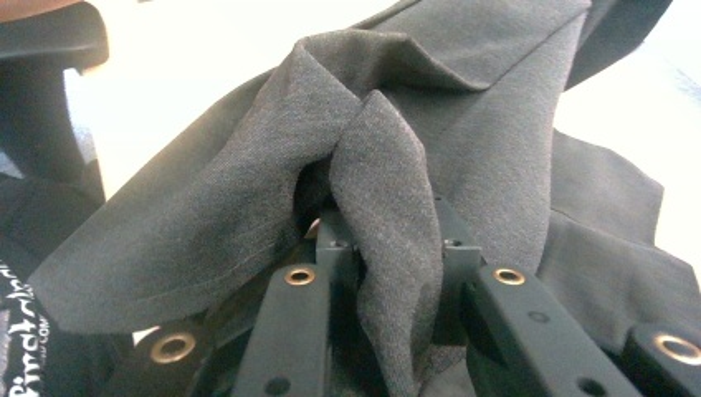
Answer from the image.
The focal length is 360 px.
Question: Depth estimate for pixel (x=19, y=53), please. In inches, please. Roughly is fine. Just the number.
Answer: 13

Question: How much distance separates the camera from pixel (x=700, y=214) (inches)? Roughly is fine. Just the number.
Answer: 13

Question: whats closer to the camera pixel (x=101, y=157) or pixel (x=615, y=81)
Answer: pixel (x=101, y=157)

Question: Find the depth of pixel (x=81, y=75). In inches, please. Roughly is fine. Just the number.
Answer: 14

